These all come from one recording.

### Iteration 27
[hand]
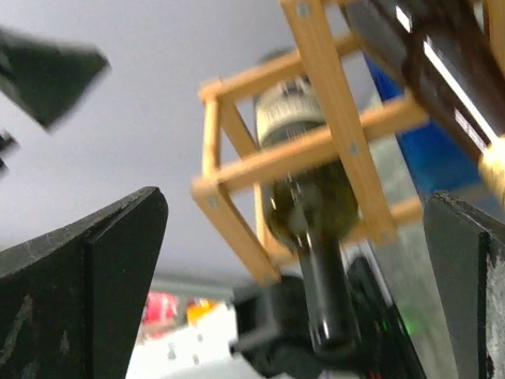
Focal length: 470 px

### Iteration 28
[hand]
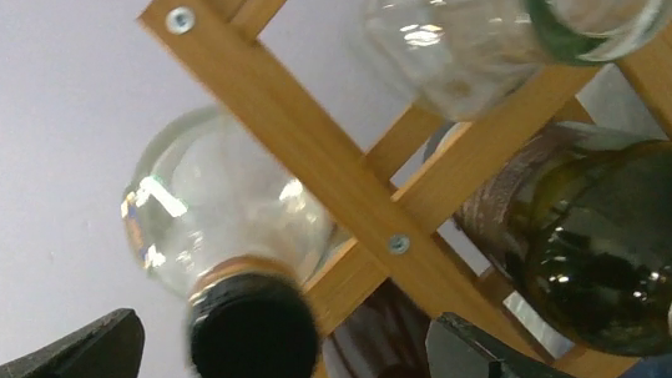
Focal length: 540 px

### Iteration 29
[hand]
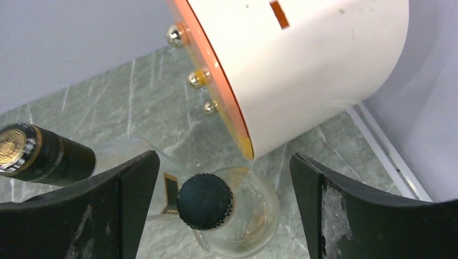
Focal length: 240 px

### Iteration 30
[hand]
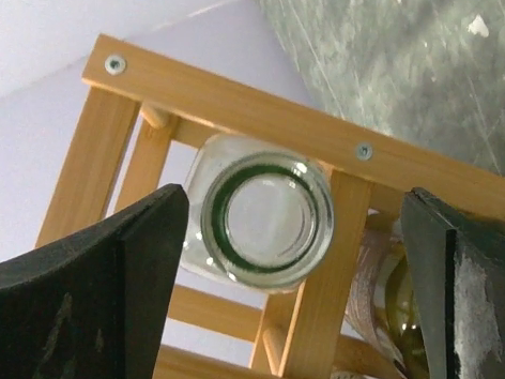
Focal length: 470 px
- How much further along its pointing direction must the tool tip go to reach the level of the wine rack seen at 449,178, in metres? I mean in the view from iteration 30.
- about 0.032 m
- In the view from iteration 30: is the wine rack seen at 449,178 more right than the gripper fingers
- yes
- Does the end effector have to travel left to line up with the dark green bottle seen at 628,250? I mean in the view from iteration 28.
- no
